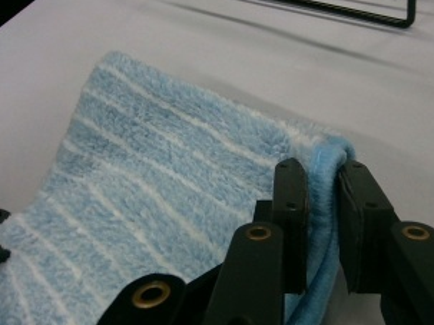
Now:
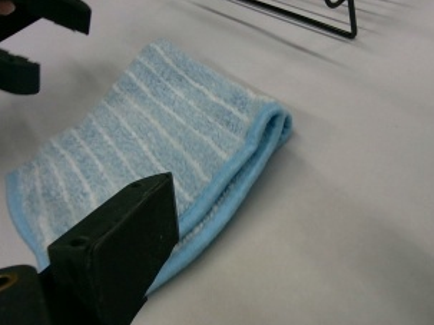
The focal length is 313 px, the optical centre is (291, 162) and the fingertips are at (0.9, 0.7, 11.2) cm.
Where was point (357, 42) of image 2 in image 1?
[414, 31]
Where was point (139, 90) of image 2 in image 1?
[111, 146]
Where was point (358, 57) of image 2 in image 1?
[423, 54]
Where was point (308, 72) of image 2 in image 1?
[356, 82]
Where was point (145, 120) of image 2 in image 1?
[133, 188]
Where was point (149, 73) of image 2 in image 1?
[115, 115]
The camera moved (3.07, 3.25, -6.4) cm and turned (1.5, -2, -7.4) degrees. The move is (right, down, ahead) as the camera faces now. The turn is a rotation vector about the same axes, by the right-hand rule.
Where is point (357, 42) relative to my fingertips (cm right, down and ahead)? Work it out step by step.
Same point in image 1: (414, 31)
Lens distortion: small
With the camera's turn undone = (414, 31) rotated by (-1.5, 2, 7.4) degrees = (441, 56)
Shift in x = 441 − 357 = 84 px
Pixels from centre = 441 − 291 = 150 px
Depth = (focal length × move right − pixels from centre × move ahead) ÷ shift = (313 × 3.07 − 150 × (-6.4)) ÷ 84 = (960.91 − (-960)) ÷ 84 = 1920.91 ÷ 84 = 22.9 cm
Right of the camera = (x − centre x) × depth ÷ focal length = (357 − 291) × 22.9 ÷ 313 = 4.8 cm
Down from the camera = (y − centre y) × depth ÷ focal length = (42 − 162) × 22.9 ÷ 313 = -8.8 cm
From the fingertips = (right, down, depth) − fingertips = (4.8, -8.8, 22.9) − (0.9, 0.7, 11.2) = (3.9, -9.5, 11.7) cm
Is that point where the fingertips would close? no
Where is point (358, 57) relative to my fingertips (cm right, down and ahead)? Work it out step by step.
Same point in image 1: (423, 54)
Lens distortion: small
With the camera's turn undone = (423, 54) rotated by (-1.5, 2, 7.4) degrees = (447, 80)
Shift in x = 447 − 358 = 89 px
Pixels from centre = 447 − 291 = 156 px
Depth = (focal length × move right − pixels from centre × move ahead) ÷ shift = (313 × 3.07 − 156 × (-6.4)) ÷ 89 = (960.91 − (-998.4)) ÷ 89 = 1959.31 ÷ 89 = 22.0 cm
Right of the camera = (x − centre x) × depth ÷ focal length = (358 − 291) × 22.0 ÷ 313 = 4.7 cm
Down from the camera = (y − centre y) × depth ÷ focal length = (57 − 162) × 22.0 ÷ 313 = -7.4 cm
From the fingertips = (right, down, depth) − fingertips = (4.7, -7.4, 22.0) − (0.9, 0.7, 11.2) = (3.8, -8.1, 10.8) cm
Is that point where the fingertips would close? no
